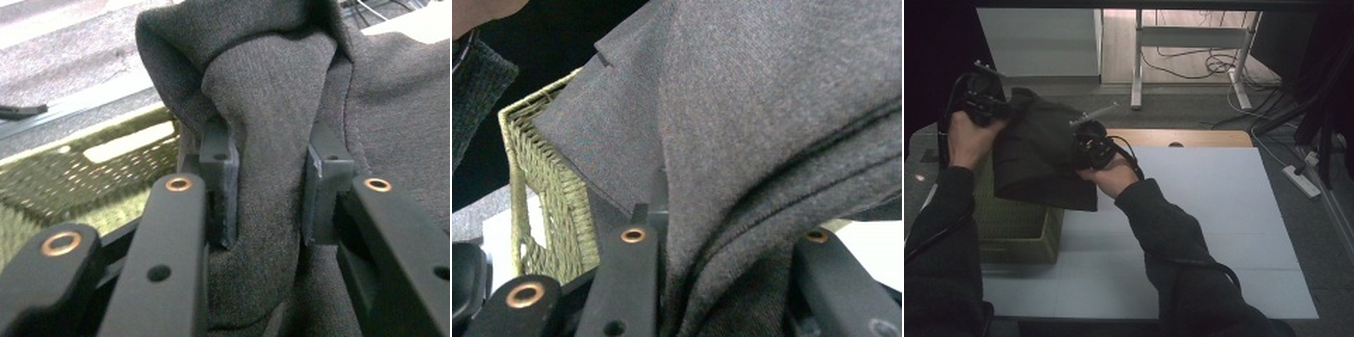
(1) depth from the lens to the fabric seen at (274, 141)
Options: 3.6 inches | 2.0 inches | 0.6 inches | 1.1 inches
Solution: 3.6 inches
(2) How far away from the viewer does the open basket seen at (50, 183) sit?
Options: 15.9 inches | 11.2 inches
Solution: 11.2 inches
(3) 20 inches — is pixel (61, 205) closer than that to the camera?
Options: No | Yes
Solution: Yes
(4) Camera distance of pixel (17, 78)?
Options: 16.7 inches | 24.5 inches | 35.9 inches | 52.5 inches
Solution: 52.5 inches
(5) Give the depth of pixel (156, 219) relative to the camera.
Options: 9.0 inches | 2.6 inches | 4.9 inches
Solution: 2.6 inches
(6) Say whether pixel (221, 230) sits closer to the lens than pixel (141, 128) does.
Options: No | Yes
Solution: Yes
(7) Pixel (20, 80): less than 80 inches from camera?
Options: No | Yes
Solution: Yes
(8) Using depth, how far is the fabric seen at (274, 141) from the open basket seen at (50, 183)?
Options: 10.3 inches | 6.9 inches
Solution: 10.3 inches
